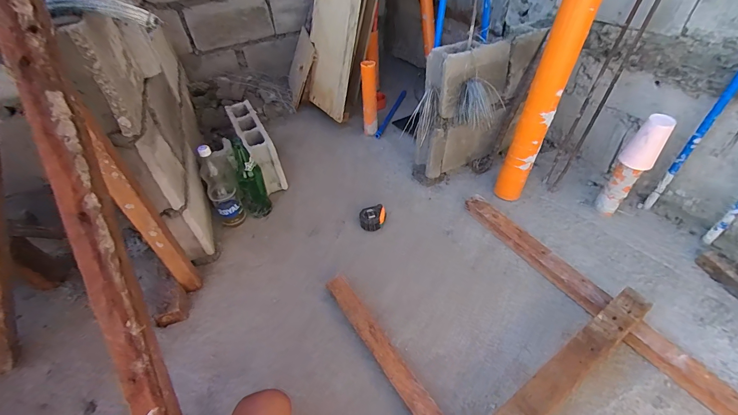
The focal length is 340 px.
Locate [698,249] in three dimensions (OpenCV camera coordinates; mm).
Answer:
(922, 118, 947)

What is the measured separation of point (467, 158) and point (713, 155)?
653mm

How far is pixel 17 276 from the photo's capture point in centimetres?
94.8

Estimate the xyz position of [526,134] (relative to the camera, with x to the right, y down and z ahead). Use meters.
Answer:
(0.464, -0.216, 0.996)

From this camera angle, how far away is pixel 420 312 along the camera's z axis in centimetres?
86.8

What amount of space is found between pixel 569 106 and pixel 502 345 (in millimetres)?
903

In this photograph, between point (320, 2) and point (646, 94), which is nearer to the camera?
point (646, 94)

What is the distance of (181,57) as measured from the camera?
1772 mm

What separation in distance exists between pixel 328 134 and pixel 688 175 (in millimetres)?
1250

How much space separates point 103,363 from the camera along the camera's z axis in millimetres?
829

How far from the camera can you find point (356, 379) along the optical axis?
75.9cm

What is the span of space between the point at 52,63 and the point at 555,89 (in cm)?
106.9

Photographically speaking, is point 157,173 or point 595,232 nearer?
point 157,173

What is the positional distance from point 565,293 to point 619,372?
204 millimetres

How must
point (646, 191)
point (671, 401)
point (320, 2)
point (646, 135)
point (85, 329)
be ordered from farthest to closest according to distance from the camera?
point (320, 2) > point (646, 191) > point (85, 329) > point (646, 135) > point (671, 401)

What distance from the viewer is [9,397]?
0.81 m

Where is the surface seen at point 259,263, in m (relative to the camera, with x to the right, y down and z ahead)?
(-0.333, 0.172, 1.029)

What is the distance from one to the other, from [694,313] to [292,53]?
2070 mm

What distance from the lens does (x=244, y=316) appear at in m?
0.90

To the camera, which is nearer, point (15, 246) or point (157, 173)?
point (157, 173)

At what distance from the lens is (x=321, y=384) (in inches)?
30.20

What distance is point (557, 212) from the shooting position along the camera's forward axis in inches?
43.02

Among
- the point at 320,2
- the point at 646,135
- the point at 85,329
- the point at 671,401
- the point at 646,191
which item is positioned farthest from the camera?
the point at 320,2
